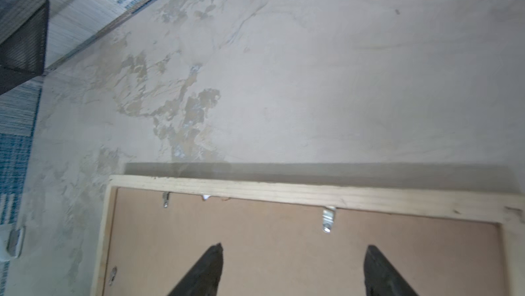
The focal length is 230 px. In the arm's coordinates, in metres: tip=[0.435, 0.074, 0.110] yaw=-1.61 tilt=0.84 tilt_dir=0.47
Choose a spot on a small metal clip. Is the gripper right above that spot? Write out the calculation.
Small metal clip: pixel (330, 210)
Going straight down, the gripper lands at: (347, 230)
Offset right in the picture ≈ -0.014 m
Offset up in the picture ≈ 0.013 m
Picture right, in the arm's axes = (cos(yaw), sin(yaw)) = (cos(-1.61), sin(-1.61)) = (-0.039, -0.999)
Picture up, in the arm's axes = (-sin(yaw), cos(yaw)) = (0.999, -0.039)
Move = offset right * picture right + offset up * picture up = -0.014 * (-0.039, -0.999) + 0.013 * (0.999, -0.039) = (0.014, 0.013) m
Goal = tip + move = (0.435, 0.074) + (0.014, 0.013) = (0.449, 0.087) m
Length of the move = sqrt(0.014^2 + 0.013^2) = 0.019 m
Lined up (within 0.02 m)? 0.019 < 0.02, so yes
